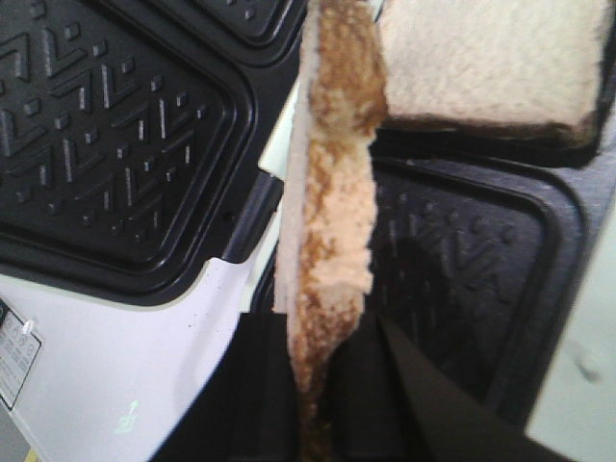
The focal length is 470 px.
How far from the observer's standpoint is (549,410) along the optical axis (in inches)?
6.41

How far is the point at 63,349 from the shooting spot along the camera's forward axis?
0.423 meters

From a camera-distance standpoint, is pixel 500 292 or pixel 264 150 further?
pixel 264 150

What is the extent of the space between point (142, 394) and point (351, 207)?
1.064 ft

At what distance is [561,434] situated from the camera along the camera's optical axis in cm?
15.9

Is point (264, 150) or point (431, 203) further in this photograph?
point (264, 150)

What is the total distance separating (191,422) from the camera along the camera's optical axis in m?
0.075

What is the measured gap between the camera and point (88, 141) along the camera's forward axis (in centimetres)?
19.7

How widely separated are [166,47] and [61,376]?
326 millimetres

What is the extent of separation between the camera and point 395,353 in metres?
0.088

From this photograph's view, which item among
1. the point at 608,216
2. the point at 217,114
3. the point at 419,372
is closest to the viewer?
the point at 419,372

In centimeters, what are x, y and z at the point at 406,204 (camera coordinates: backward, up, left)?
(-22.1, 0.7, -4.7)

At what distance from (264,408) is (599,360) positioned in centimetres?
13.4

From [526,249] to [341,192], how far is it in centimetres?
13.1

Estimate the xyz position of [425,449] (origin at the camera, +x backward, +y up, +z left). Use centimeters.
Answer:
(-6.7, -3.2, -1.7)

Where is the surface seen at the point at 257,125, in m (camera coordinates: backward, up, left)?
(-0.247, 0.049, 0.025)

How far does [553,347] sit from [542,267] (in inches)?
1.16

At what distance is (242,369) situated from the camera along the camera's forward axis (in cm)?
8.6

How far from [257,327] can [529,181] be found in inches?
5.54

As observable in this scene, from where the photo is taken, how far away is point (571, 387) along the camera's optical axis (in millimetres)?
161

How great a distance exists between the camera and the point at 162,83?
0.707 ft

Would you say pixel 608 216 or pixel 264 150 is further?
pixel 264 150

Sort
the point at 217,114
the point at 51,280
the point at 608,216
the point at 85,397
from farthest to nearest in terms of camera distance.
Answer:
the point at 85,397
the point at 217,114
the point at 51,280
the point at 608,216
